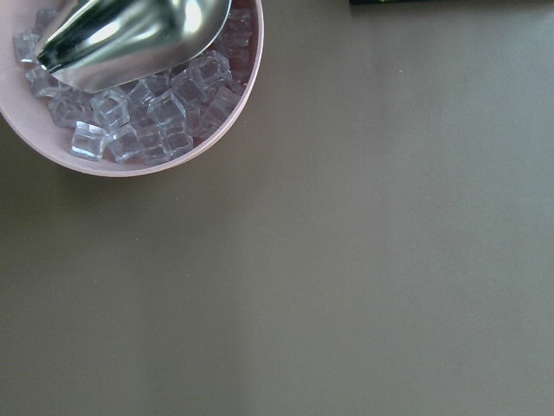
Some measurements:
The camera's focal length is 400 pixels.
**Question:** Is point 26,367 in excess of 70 cm from the lens? Yes or no?
**Answer:** No.

**Question:** Say the depth of point 217,32. Measure in centimetres.
**Answer:** 28.2

**Question:** Let me know the depth of point 254,311. Measure in centimetres.
**Answer:** 36.4

**Question:** Find the distance between point 34,213 and the camera. Measure in centimetres.
**Answer:** 37.2

**Question:** Please report the distance between the lens and point 461,117. Measure in centimetres.
**Answer:** 36.2

**Question:** From the camera, how far is point 385,181 (centimetres)?
**Answer:** 36.3

